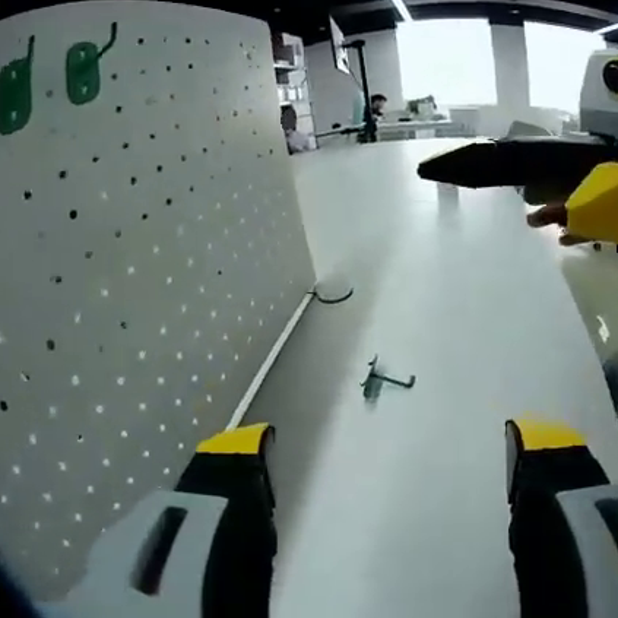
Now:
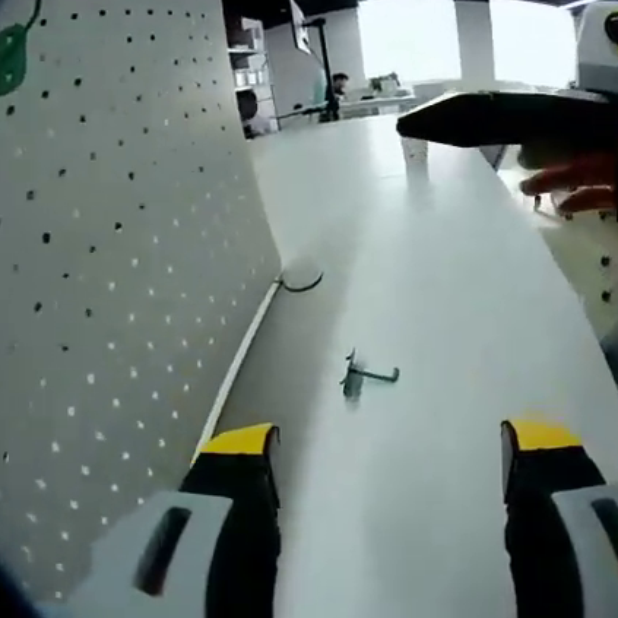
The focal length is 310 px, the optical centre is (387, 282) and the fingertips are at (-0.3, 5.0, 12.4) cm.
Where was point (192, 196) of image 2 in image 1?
[239, 209]
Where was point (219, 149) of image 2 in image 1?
[267, 169]
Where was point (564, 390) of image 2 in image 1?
[565, 406]
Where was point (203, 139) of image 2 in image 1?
[253, 159]
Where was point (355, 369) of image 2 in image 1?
[375, 374]
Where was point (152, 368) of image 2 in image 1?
[178, 377]
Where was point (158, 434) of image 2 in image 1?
[178, 438]
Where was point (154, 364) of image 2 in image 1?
[181, 372]
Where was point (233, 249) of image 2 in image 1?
[274, 259]
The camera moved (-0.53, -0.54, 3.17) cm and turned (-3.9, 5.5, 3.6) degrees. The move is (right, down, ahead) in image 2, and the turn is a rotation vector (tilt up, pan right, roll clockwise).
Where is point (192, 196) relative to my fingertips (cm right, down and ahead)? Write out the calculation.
In image 1: (239, 209)
Lens distortion: too large to triangulate
Depth ≈ 21.3 cm
Right of the camera ≈ -16.2 cm
Down from the camera ≈ -7.2 cm
From the fingertips = (right, down, depth) − fingertips = (-16.2, -7.2, 21.3) − (-0.3, 5.0, 12.4) = (-15.9, -12.2, 8.9) cm
Between the fingers? no
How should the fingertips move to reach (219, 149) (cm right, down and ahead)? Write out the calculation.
In image 1: (267, 169)
Lens distortion: too large to triangulate
Depth ≈ 24.5 cm
Right of the camera ≈ -16.0 cm
Down from the camera ≈ -12.7 cm
From the fingertips = (right, down, depth) − fingertips = (-16.0, -12.7, 24.5) − (-0.3, 5.0, 12.4) = (-15.7, -17.7, 12.1) cm
Between the fingers? no
